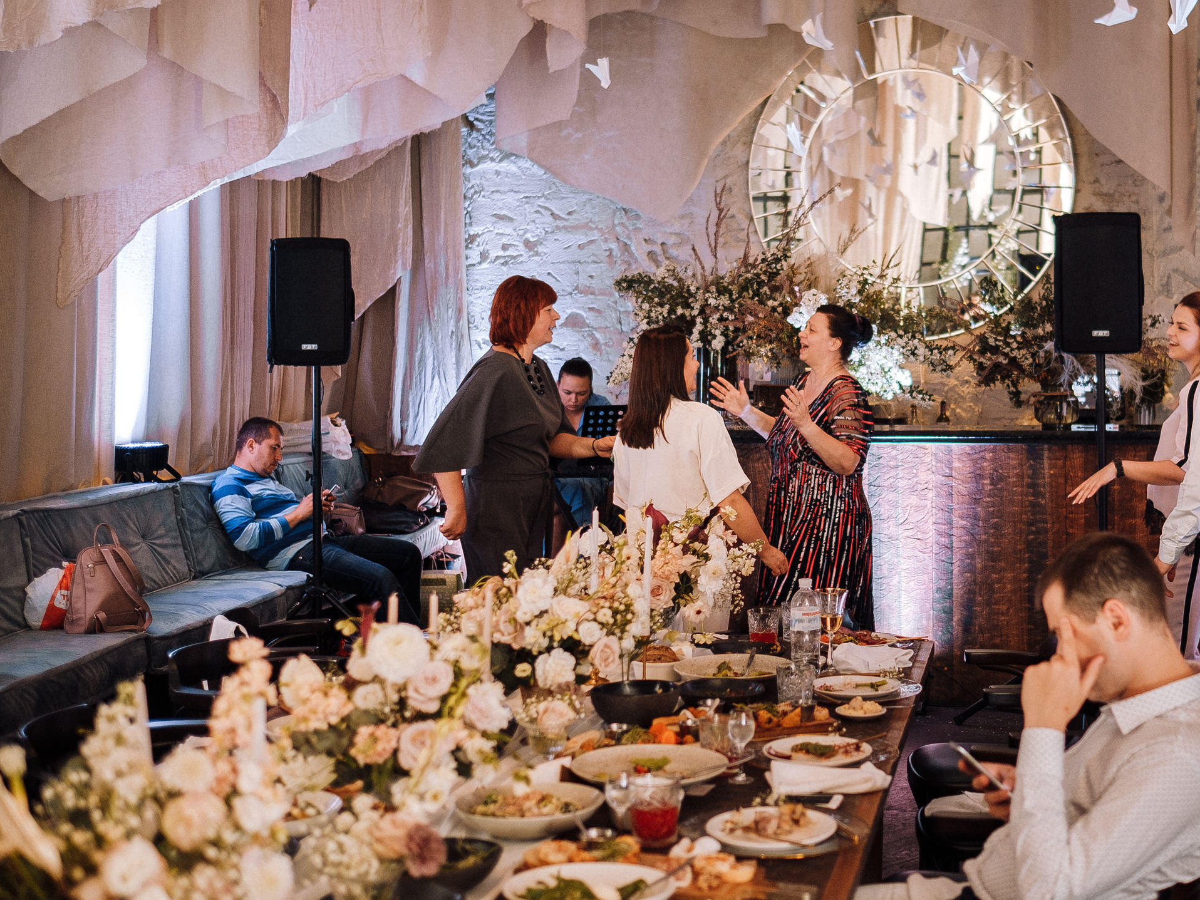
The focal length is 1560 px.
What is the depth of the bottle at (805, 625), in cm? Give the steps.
Edges: (804, 578), (806, 661)
Real size ≈ 20.1 cm
Apparent size = √((806 - 804)² + (661 - 578)²) = 83 px
Depth = focal length × real size / apparent size = 1560 × 20.1 / 83 = 377.8 cm
